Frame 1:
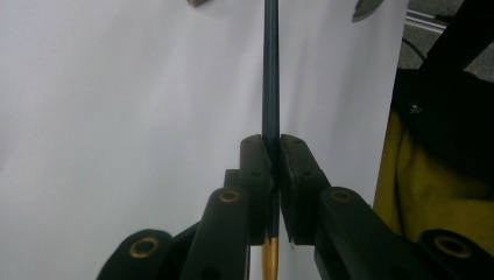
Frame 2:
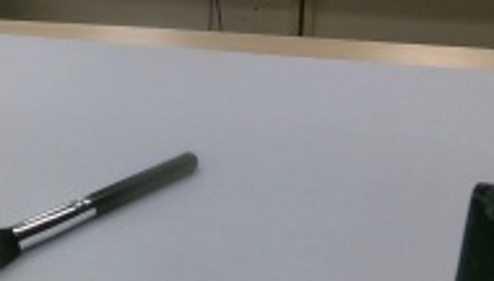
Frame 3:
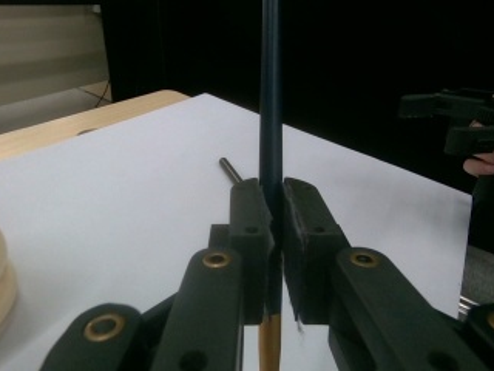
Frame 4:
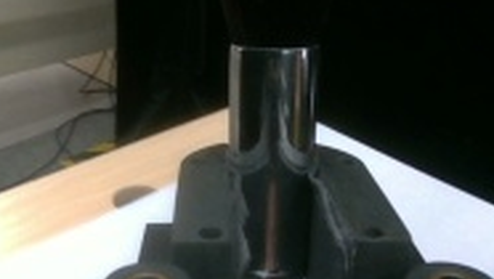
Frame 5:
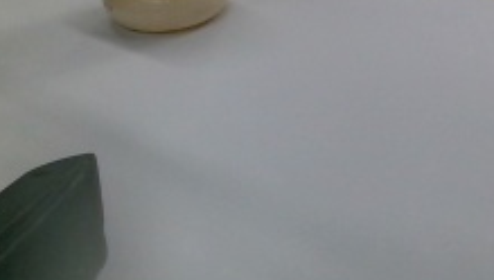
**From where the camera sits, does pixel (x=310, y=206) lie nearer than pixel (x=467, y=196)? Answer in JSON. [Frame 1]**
{"estimate": true}

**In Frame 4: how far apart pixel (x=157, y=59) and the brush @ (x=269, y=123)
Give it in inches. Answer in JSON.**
{"estimate_in": 58.7}

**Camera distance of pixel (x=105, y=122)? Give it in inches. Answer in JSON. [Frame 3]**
{"estimate_in": 21.6}

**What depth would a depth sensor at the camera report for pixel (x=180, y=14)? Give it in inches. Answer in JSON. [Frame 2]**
{"estimate_in": 64.6}

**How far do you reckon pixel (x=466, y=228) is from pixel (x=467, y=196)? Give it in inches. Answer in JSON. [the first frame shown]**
{"estimate_in": 1.1}

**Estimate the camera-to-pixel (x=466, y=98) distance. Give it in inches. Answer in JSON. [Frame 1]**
{"estimate_in": 10.7}

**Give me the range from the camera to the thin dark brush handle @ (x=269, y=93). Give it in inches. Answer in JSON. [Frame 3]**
{"estimate_in": 3.8}

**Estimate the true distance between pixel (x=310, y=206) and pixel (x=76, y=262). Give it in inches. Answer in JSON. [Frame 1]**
{"estimate_in": 6.7}

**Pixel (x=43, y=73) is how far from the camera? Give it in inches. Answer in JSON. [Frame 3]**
{"estimate_in": 59.2}

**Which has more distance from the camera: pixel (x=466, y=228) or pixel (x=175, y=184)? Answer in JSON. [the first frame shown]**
{"estimate": "pixel (x=466, y=228)"}

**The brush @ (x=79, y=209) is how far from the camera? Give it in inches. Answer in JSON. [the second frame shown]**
{"estimate_in": 11.3}

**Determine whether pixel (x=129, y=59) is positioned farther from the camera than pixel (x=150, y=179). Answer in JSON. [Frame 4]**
{"estimate": true}

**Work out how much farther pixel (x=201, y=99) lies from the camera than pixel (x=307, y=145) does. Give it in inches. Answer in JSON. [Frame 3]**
{"estimate_in": 4.0}

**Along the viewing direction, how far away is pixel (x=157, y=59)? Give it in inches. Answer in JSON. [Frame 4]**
{"estimate_in": 60.8}

